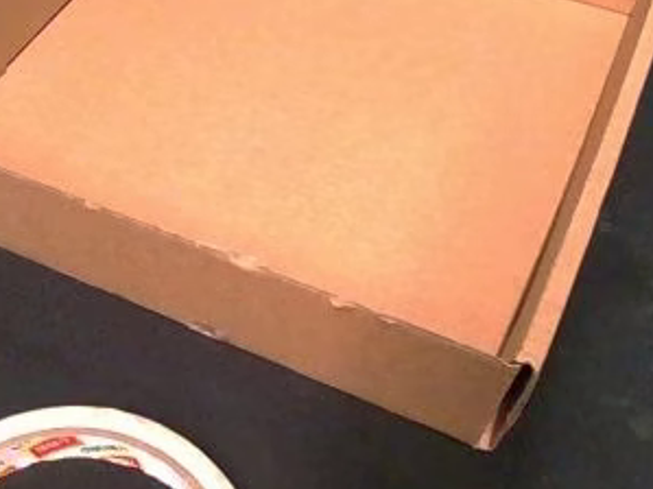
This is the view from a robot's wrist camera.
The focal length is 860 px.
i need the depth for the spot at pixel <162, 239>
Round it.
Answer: ~0.21 m.
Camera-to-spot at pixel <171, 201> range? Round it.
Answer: ~0.26 m.
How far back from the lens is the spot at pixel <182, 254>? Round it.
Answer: ~0.21 m.
